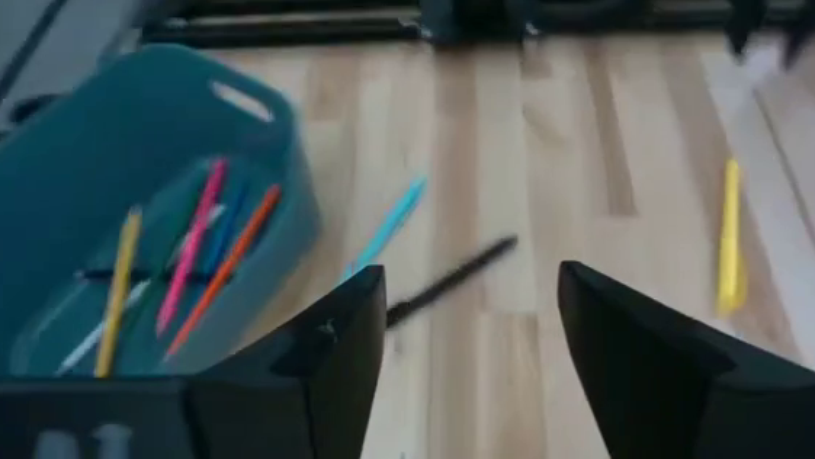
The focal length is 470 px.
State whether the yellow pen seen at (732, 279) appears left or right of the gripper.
right
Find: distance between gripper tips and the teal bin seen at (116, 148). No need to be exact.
about 370 mm
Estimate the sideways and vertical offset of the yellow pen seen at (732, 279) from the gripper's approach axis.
218 mm to the right, 118 mm down
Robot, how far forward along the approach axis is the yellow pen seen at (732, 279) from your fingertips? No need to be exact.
about 211 mm
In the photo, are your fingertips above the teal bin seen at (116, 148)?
no
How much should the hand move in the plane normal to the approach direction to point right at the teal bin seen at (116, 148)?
257 mm to the left, 31 mm down
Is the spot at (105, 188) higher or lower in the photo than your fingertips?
higher
